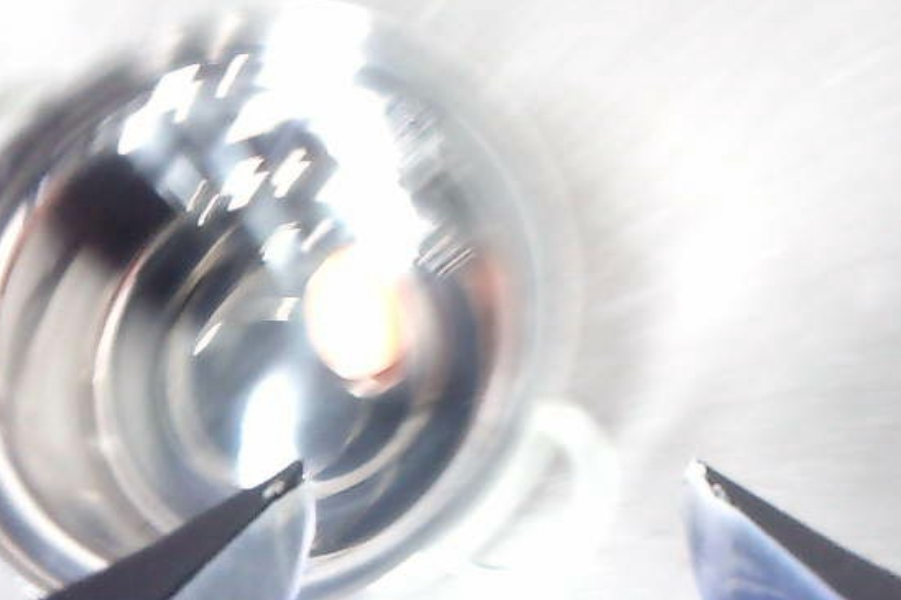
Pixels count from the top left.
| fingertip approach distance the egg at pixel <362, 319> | 25.0 centimeters |
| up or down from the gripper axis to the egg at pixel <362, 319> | down |
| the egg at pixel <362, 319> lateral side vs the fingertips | left |
